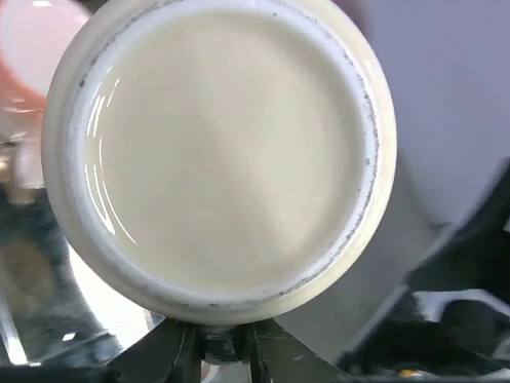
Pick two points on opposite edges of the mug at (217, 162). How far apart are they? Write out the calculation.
Physical size ~ 7.9 cm
Edges: (42, 162), (394, 162)
Apparent size = 394 - 42 = 352 px
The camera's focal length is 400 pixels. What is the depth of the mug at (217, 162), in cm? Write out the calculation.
Depth = focal length * physical size / apparent size = 400 * 7.9 / 352 = 9.0 cm
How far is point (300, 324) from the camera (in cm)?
47.4
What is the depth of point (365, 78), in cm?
8.7
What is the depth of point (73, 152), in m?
0.086
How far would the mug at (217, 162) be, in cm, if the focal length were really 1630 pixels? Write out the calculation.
Depth = focal length * physical size / apparent size = 1630 * 7.9 / 352 = 36.6 cm
